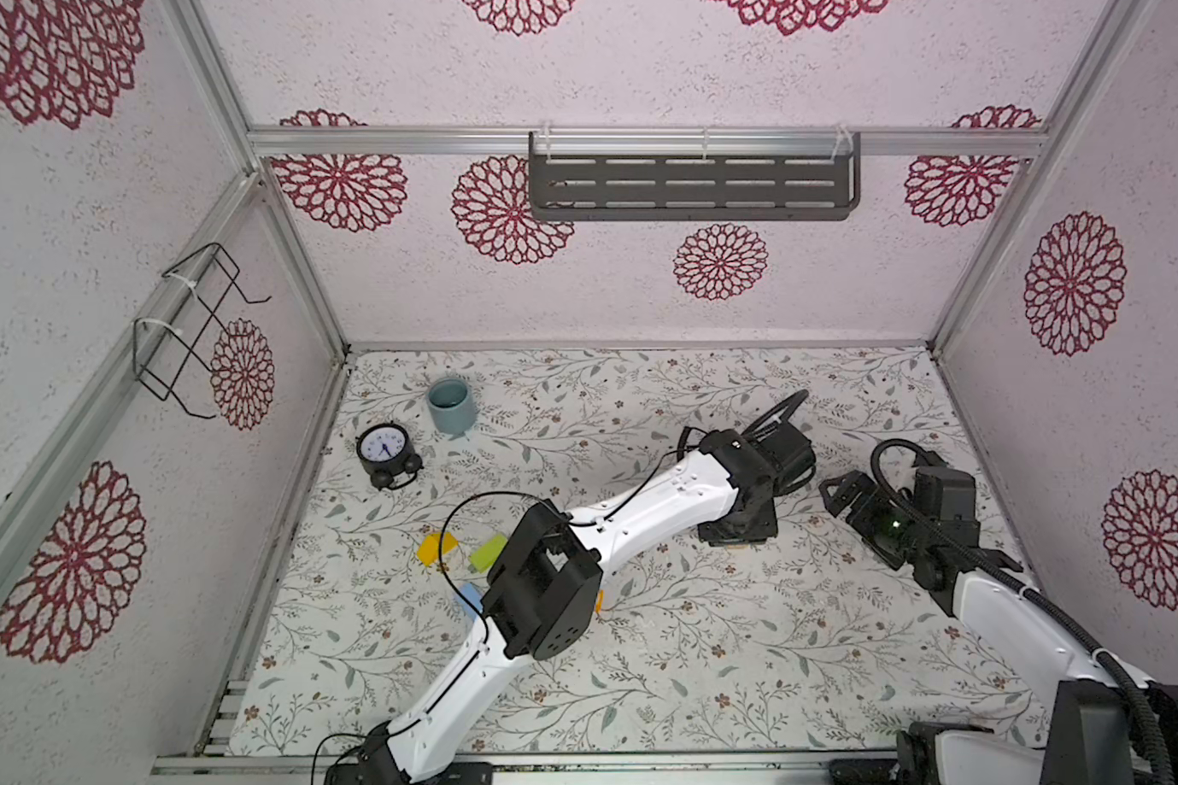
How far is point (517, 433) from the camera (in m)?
1.109
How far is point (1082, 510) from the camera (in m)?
0.917
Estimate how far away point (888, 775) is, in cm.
76.5
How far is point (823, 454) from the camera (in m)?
1.083
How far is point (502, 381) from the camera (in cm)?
119.0
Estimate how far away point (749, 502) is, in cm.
67.4
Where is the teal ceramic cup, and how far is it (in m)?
(453, 409), 1.064 m
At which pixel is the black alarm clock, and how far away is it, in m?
(385, 450), 1.050 m
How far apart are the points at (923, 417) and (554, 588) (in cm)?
85.3
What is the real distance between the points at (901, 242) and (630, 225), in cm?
48.0
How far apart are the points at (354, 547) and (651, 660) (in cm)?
47.6
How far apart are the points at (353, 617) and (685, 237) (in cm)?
80.3
